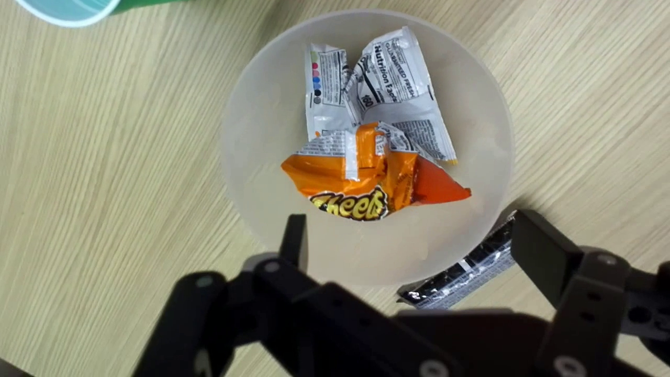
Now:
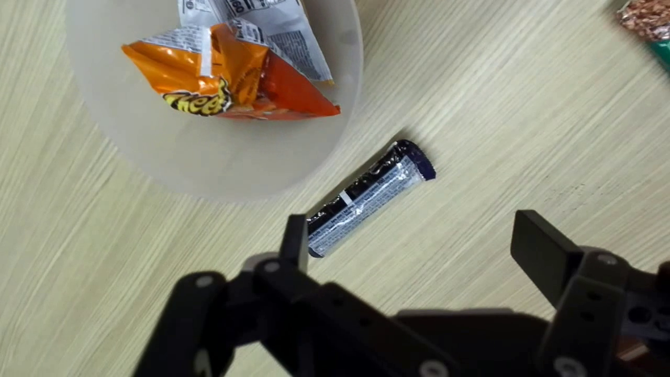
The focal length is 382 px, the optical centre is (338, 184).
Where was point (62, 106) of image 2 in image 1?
[183, 187]
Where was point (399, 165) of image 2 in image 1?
hidden
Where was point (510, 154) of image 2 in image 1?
[637, 216]
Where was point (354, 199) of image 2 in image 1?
[473, 266]
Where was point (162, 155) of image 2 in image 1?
hidden
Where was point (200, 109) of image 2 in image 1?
[350, 212]
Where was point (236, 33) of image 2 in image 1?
[388, 144]
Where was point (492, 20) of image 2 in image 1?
[621, 90]
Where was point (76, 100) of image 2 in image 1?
[197, 182]
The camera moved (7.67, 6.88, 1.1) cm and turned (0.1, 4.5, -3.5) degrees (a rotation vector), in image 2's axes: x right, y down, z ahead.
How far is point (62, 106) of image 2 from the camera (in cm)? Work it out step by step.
In image 1: (183, 187)
Lens distortion: small
Without the rotation = (183, 187) rotated by (-0.1, -4.5, 3.5) degrees = (147, 177)
Disparity in x = 147 − 62 = 85 px
Pixels from centre = 147 − 338 = -191 px
Depth = (focal length × move right − pixels from centre × move ahead) ÷ disparity = (382 × 7.67 − (-191) × 1.1) ÷ 85 = (2929.94 − (-210.1)) ÷ 85 = 3140.04 ÷ 85 = 36.9 cm
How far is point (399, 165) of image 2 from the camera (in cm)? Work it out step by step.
In image 1: hidden, so can't triangulate
Estimated depth ≈ 33.3 cm
